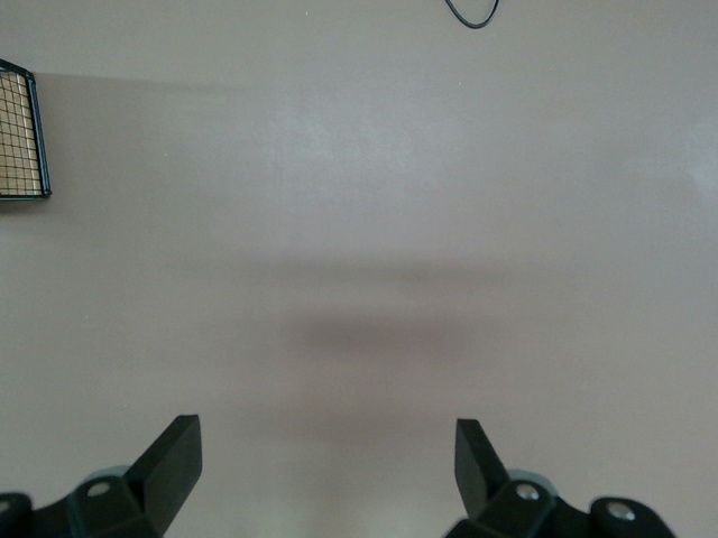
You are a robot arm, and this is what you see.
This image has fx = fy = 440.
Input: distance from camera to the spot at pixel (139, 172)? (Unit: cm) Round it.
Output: Estimated at 57 centimeters.
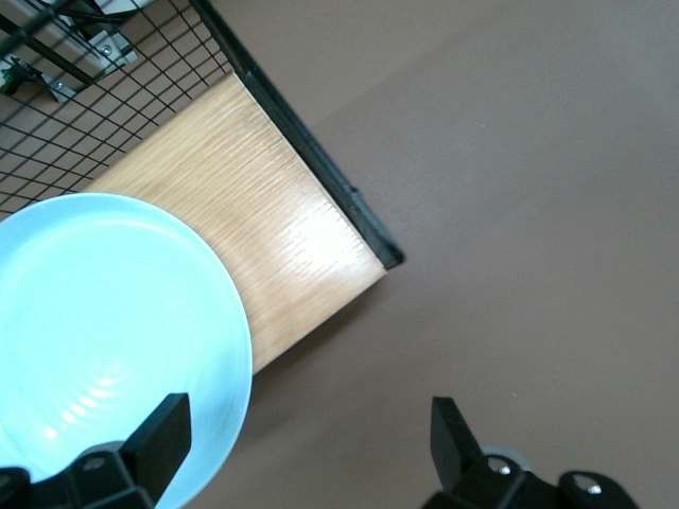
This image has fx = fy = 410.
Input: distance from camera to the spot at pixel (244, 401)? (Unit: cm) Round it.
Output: Estimated at 21 centimeters.
